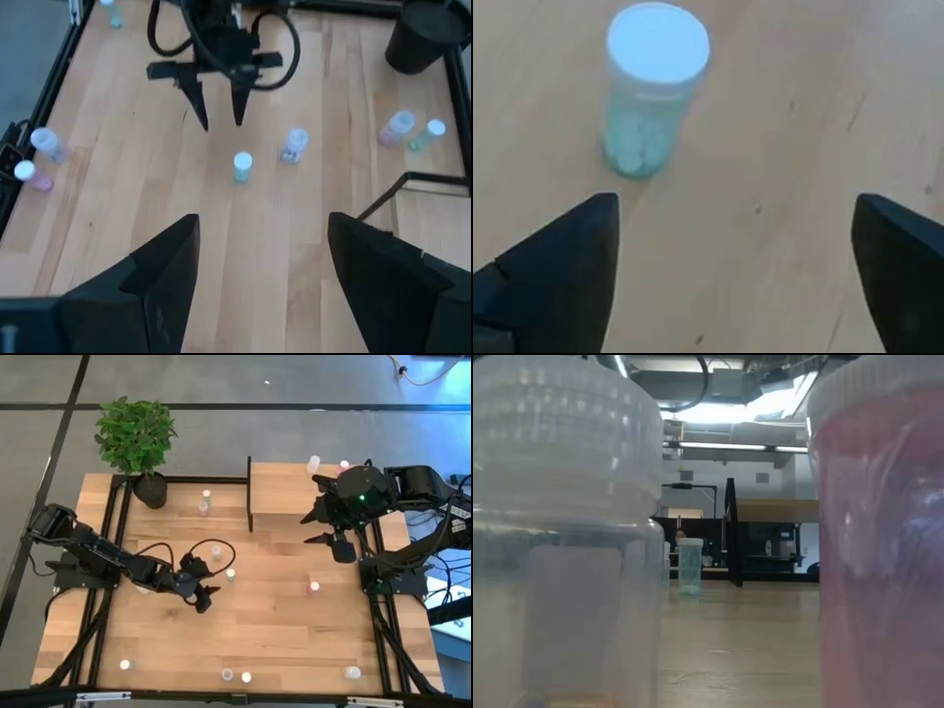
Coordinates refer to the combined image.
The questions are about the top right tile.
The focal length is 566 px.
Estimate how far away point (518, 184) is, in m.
0.182
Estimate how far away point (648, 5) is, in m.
0.147
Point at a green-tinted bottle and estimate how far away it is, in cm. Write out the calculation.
Pixel: (650, 87)
Endpoints: (610, 88), (694, 90)
Size in the image = sqrt((694 - 610)^2 + (90 - 88)^2) = 84 px
True size: about 2.2 cm
Depth = focal length * true size / size in the image = 566 * 2.2 / 84 = 14.8 cm
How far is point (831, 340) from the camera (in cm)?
17.5
